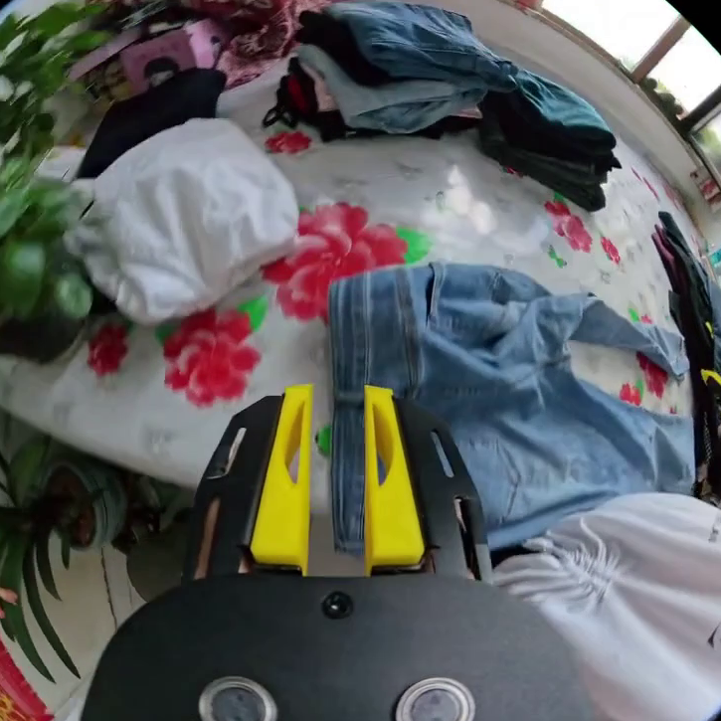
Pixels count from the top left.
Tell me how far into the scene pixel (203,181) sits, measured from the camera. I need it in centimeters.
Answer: 28.7 cm
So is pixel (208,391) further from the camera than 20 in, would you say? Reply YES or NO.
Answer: NO
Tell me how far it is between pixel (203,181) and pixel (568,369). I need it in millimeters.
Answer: 631 mm
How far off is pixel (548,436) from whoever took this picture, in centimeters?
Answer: 40.5 cm
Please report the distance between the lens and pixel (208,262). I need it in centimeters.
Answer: 30.8 cm
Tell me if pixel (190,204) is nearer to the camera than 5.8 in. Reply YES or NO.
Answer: NO
